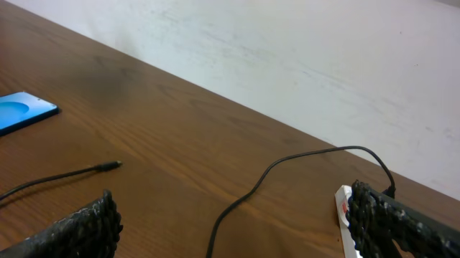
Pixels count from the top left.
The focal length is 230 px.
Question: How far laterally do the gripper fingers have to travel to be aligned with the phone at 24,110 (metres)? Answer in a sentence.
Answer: The sideways correction needed to align the end effector with the phone at 24,110 is 0.302m to the left.

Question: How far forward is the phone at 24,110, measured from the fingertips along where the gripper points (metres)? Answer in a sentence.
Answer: Along where the gripper points, the separation between its tips and the phone at 24,110 is 0.247m.

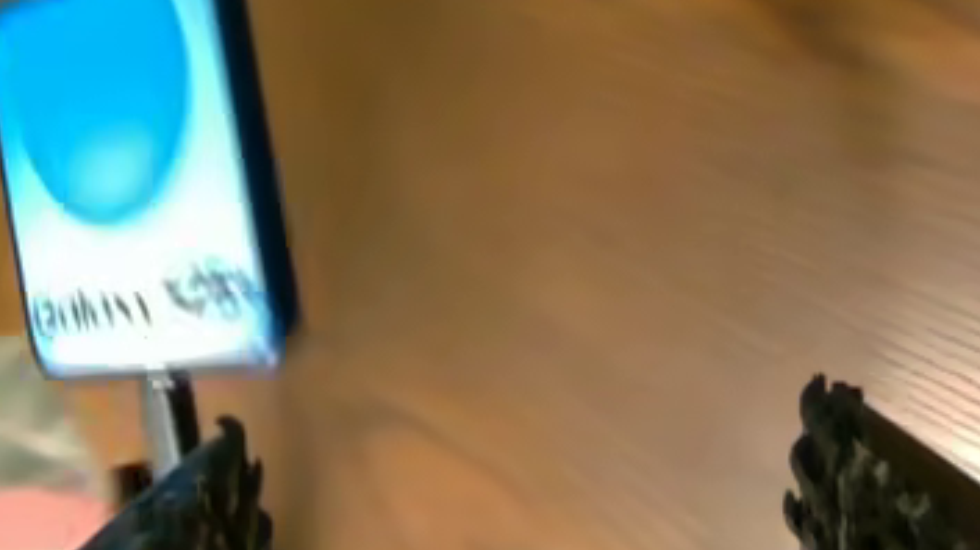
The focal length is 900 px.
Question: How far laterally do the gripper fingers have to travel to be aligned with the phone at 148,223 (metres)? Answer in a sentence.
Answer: The sideways correction needed to align the end effector with the phone at 148,223 is 0.064m to the left.

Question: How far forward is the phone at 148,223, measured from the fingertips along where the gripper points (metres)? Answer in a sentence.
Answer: Along where the gripper points, the separation between its tips and the phone at 148,223 is 0.073m.

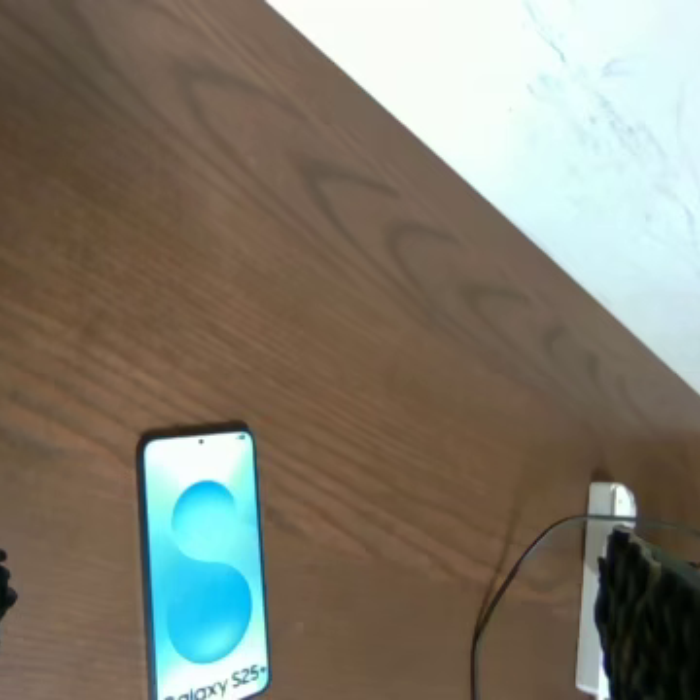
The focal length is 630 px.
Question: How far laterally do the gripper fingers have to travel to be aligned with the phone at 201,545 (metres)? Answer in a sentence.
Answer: The sideways correction needed to align the end effector with the phone at 201,545 is 0.061m to the left.

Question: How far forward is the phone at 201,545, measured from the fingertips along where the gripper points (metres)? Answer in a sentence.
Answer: Along where the gripper points, the separation between its tips and the phone at 201,545 is 0.203m.

